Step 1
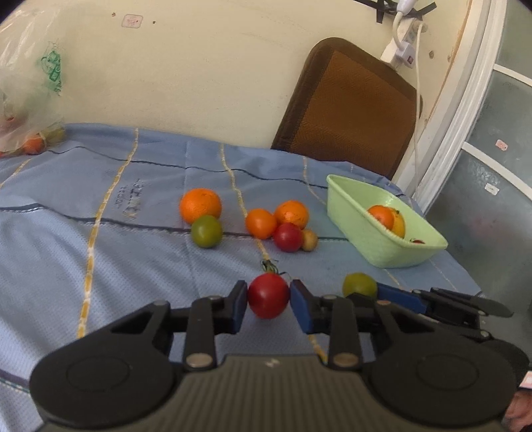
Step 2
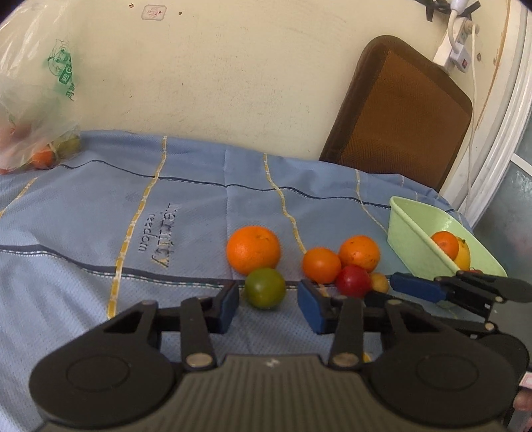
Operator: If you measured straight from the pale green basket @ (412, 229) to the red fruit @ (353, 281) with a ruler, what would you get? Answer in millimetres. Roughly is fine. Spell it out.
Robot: One hundred sixteen millimetres.
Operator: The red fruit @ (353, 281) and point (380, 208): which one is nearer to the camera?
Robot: The red fruit @ (353, 281).
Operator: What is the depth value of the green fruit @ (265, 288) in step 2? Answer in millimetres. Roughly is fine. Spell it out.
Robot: One hundred fifty-two millimetres.
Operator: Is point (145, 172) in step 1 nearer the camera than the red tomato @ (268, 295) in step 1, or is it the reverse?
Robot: The red tomato @ (268, 295) in step 1.
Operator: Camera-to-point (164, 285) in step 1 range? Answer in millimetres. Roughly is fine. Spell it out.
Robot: One hundred sixty millimetres.
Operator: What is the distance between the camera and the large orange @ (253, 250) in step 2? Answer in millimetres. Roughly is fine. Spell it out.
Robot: One hundred seventy millimetres.
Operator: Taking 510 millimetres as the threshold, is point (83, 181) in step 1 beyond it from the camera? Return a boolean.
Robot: False
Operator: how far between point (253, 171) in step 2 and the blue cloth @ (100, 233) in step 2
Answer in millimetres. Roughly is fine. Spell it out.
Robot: Two hundred thirty-eight millimetres.
